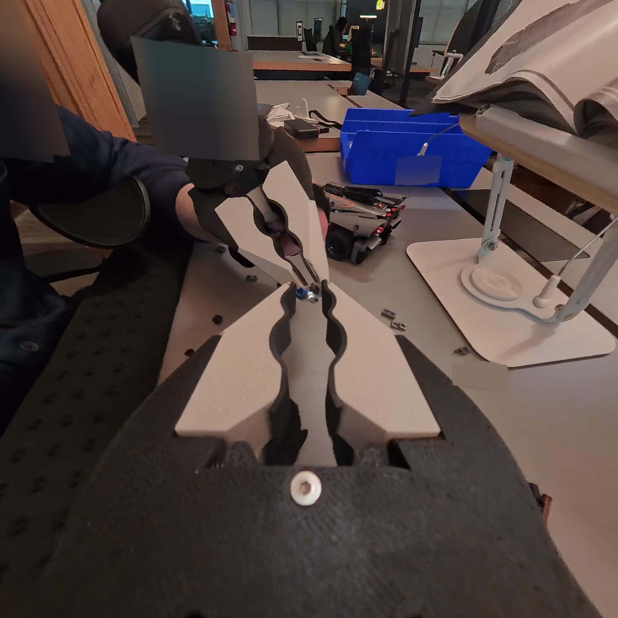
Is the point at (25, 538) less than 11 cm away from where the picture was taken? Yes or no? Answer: no
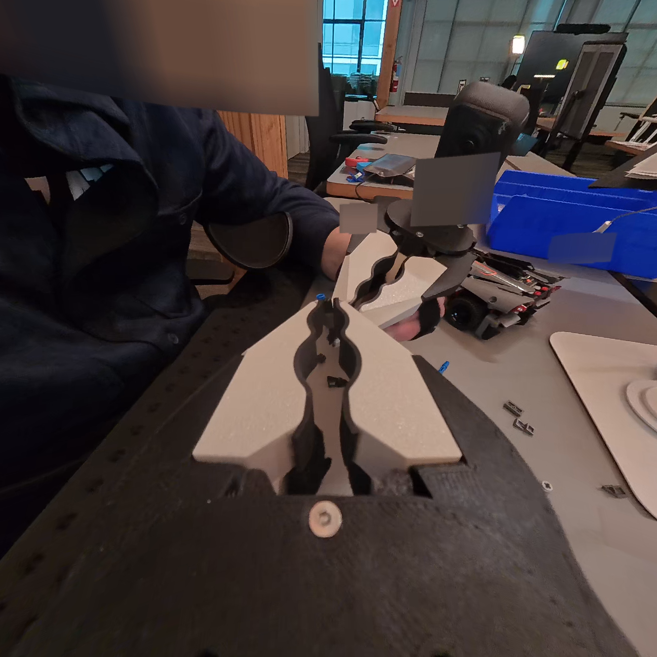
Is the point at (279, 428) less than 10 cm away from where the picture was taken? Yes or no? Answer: yes
